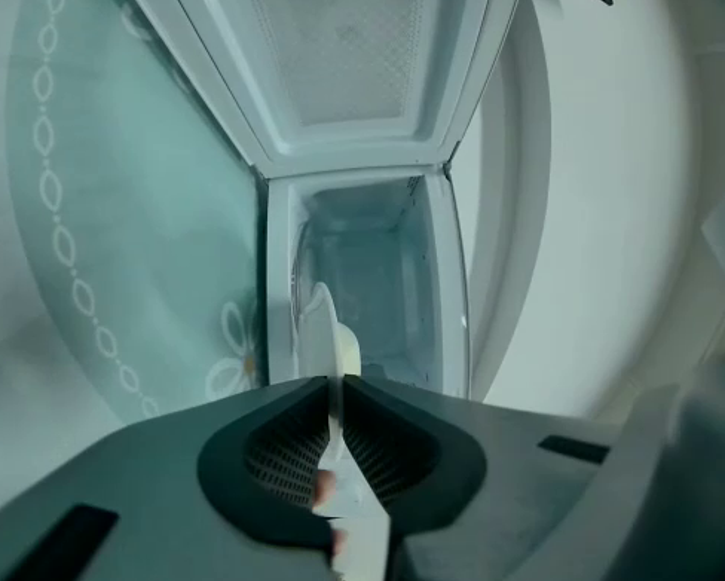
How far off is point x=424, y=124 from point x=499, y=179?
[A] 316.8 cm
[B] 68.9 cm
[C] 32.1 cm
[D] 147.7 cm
[B]
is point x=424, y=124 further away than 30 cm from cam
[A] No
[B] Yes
[A]
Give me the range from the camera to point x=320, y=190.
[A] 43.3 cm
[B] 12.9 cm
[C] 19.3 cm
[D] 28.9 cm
[D]
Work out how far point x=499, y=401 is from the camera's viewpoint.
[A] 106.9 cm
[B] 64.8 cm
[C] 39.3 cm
[A]
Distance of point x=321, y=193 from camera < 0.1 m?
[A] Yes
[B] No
[B]
